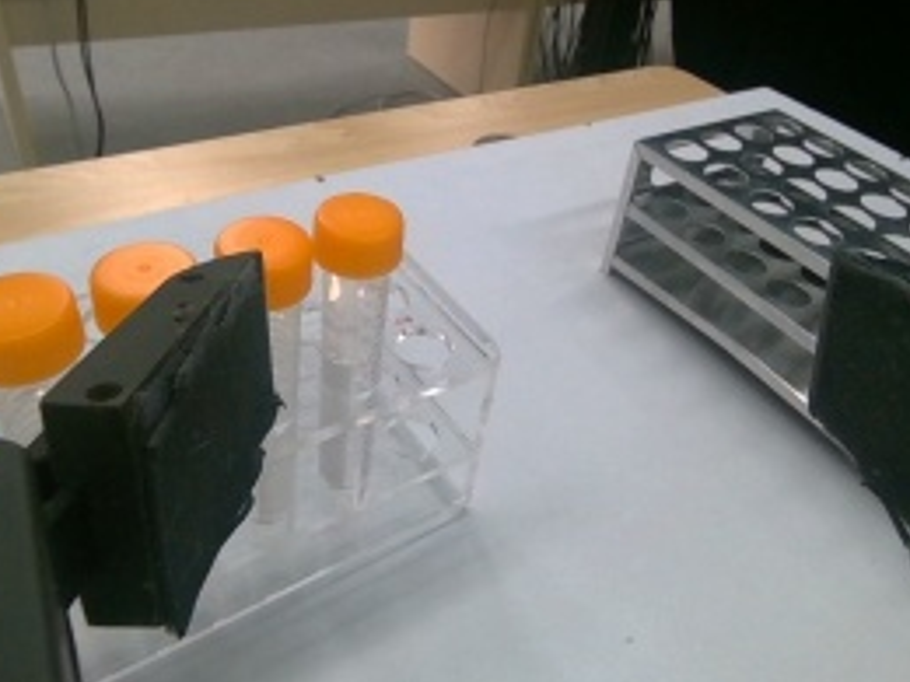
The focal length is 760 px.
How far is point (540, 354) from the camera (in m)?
0.33
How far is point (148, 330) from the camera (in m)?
0.08
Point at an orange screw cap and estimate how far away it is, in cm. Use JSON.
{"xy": [260, 229], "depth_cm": 16.4}
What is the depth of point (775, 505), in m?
0.28
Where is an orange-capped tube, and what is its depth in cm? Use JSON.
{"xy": [134, 271], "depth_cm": 15.0}
